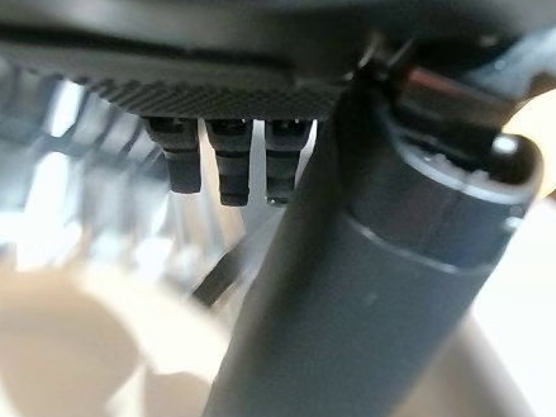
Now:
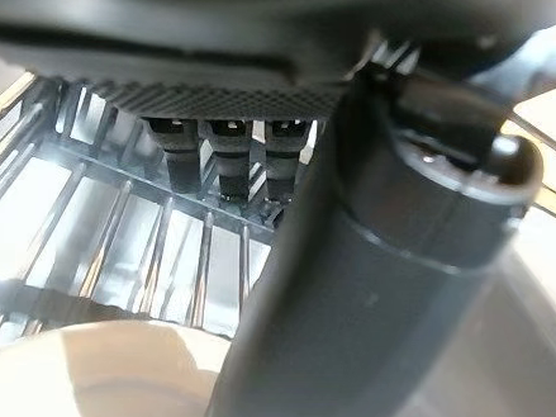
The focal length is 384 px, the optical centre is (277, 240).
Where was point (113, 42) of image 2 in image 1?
on the gripper
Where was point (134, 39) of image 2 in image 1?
on the gripper
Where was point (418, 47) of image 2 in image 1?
on the gripper
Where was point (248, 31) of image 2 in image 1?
on the gripper
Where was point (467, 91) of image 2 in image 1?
on the gripper
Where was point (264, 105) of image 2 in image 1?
on the gripper
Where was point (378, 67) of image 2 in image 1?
on the gripper
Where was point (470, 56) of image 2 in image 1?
on the gripper
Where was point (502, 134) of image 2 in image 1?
on the gripper
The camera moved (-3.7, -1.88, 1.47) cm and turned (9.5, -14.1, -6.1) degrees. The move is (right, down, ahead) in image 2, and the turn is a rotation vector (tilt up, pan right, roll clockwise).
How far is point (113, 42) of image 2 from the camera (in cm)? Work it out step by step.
Same point in image 1: it moves with the camera, so can't triangulate
Depth ≈ 5.2 cm
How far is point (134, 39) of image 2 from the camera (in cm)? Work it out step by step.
Same point in image 1: it moves with the camera, so can't triangulate
Depth ≈ 5.1 cm
